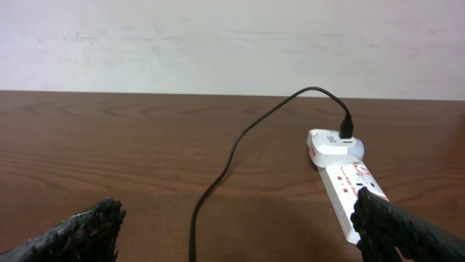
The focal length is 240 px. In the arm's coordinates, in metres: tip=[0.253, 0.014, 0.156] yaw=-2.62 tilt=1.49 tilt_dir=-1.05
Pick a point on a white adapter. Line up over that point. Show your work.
White adapter: at (336, 153)
Going straight down, the gripper lands: below the picture
Error right in the picture ≈ 0.145 m
Error up in the picture ≈ 0.203 m
Picture right, in the arm's axes = (cos(yaw), sin(yaw)) = (cos(-2.62), sin(-2.62)) = (-0.867, -0.498)
Picture up, in the arm's axes = (-sin(yaw), cos(yaw)) = (0.498, -0.867)
Move = error right × picture right + error up × picture up = 0.145 × (-0.867, -0.498) + 0.203 × (0.498, -0.867) = (-0.025, -0.248) m
Target = tip + move = (0.253, 0.014) + (-0.025, -0.248) = (0.228, -0.234) m
Length of the move = √((-0.025)² + (-0.248)²) = 0.249 m
Lined up before the move (within 0.02 m)? 0.249 ≥ 0.02, so no
